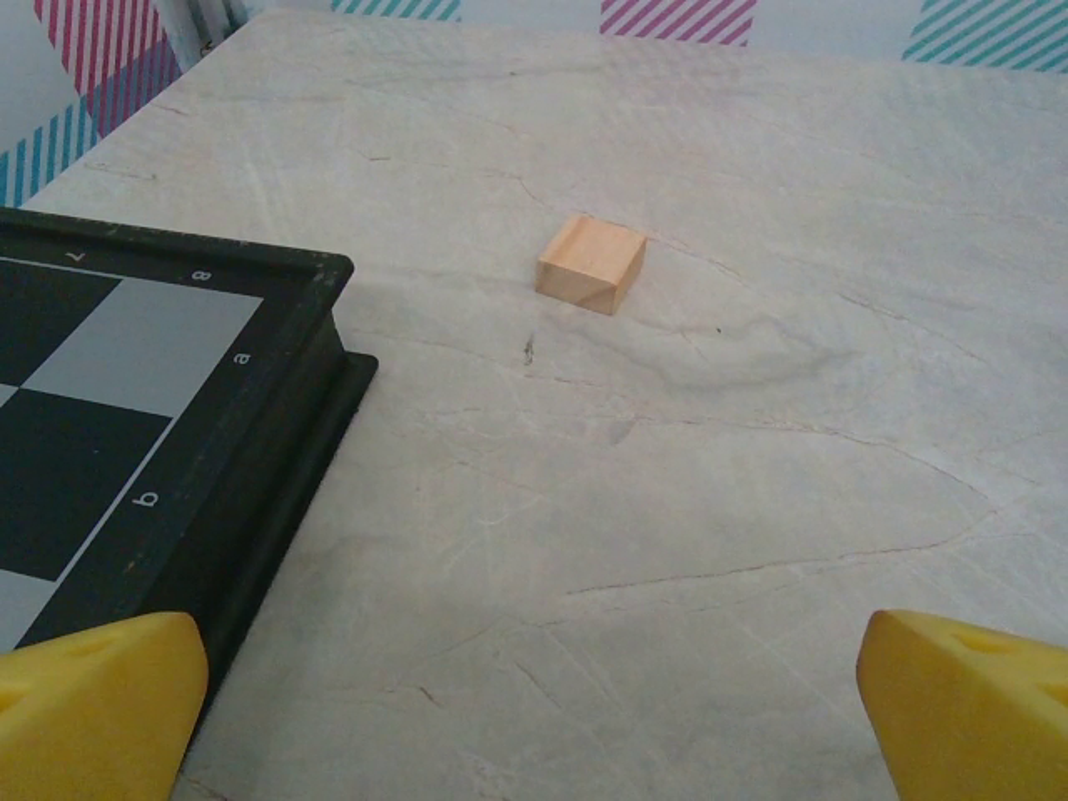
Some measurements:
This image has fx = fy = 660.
The black chessboard or the tan wooden block: which one is farther away from the camera? Tell me briefly.

The tan wooden block, I'd say.

Tell me how wide the tan wooden block is. Answer in a sentence.

My estimate is 3.3 cm.

